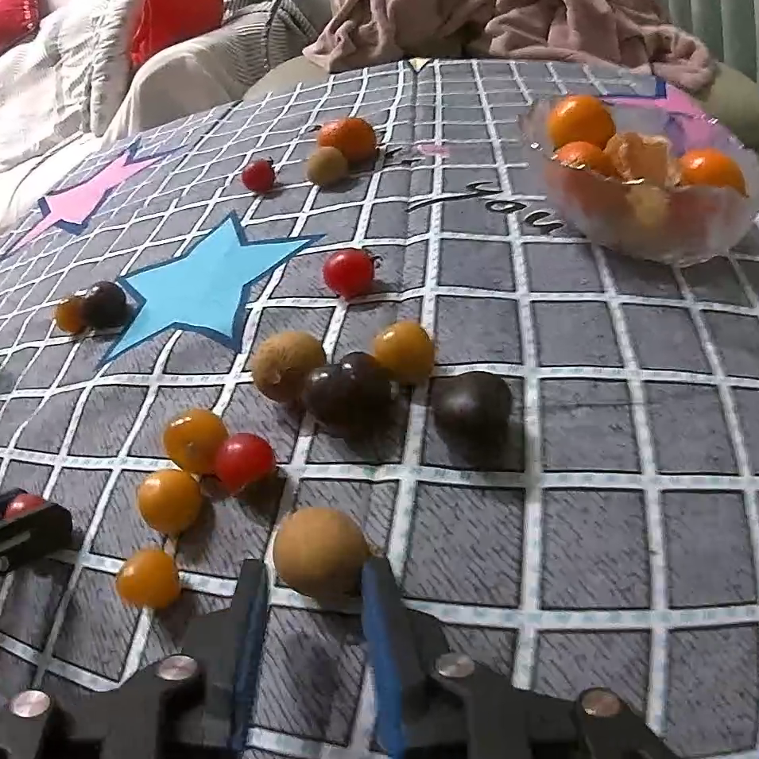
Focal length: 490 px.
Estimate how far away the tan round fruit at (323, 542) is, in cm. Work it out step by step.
True size ≈ 2.5 cm
Edge pixels: (308, 598), (334, 508)
Size in pixels = √((334 - 308)² + (598 - 508)²) = 94 px
Depth = focal length × true size / size in pixels = 490 × 2.5 / 94 = 13.0 cm
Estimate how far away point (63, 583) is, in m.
0.167
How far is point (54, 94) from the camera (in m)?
1.248
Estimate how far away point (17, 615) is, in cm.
16.5
